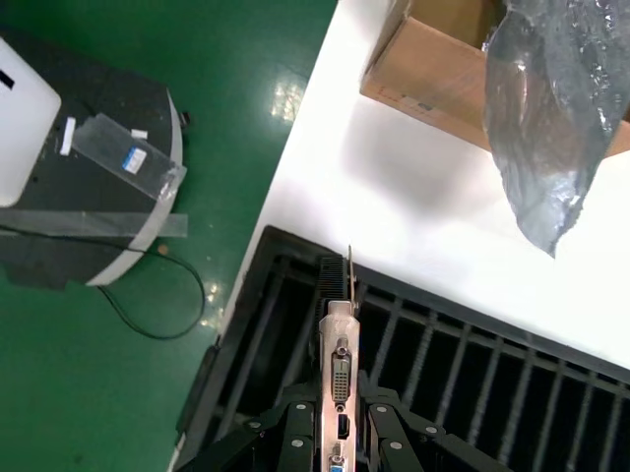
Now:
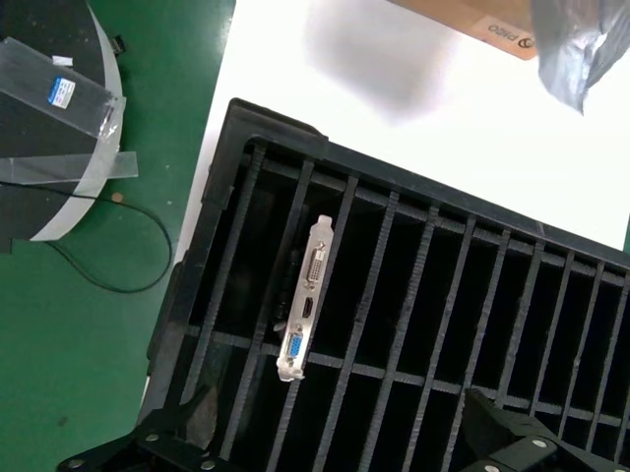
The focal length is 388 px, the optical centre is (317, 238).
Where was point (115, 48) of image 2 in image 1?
[182, 122]
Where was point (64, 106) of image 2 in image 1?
[134, 172]
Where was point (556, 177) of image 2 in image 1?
[564, 282]
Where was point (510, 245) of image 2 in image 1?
[504, 349]
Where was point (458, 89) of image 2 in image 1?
[473, 199]
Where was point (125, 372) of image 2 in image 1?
[145, 415]
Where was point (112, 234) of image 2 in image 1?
[153, 282]
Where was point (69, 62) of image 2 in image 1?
[144, 135]
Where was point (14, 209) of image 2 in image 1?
[77, 256]
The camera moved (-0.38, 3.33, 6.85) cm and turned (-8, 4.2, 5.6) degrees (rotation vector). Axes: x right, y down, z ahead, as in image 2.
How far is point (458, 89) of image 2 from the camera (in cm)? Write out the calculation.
In image 1: (473, 199)
Lens distortion: small
Corrected for the turn = (473, 199) rotated by (8, -4.2, -5.6) degrees = (437, 131)
Parallax in y = 131 − 89 = 42 px
Pixels from centre = 131 − 238 = -107 px
Depth = (focal length × move down − pixels from centre × move ahead) / parallax = (388 × 3.33 − (-107) × 6.85) / 42 = (1292.04 − (-732.95)) / 42 = 2024.99 / 42 = 48.2 cm
